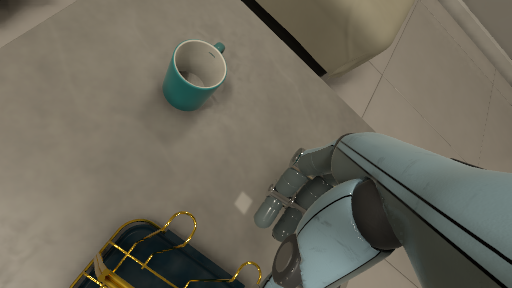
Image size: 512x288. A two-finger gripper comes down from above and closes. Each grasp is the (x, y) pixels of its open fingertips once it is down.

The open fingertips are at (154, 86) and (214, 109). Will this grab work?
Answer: No

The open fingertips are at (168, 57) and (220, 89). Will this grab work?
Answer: Yes

